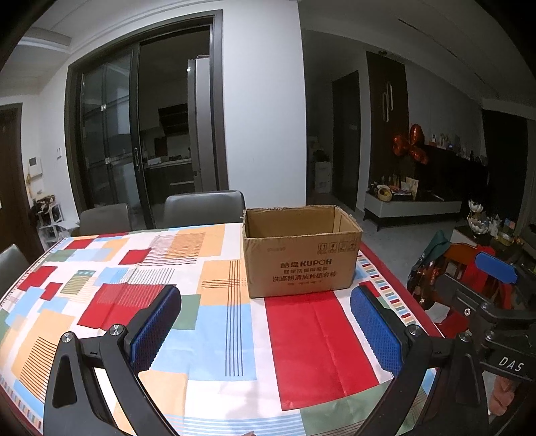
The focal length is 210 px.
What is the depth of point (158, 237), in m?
0.710
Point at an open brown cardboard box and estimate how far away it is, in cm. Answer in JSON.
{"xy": [299, 257], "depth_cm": 38.2}
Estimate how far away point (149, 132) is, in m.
3.114
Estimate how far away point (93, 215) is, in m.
0.770
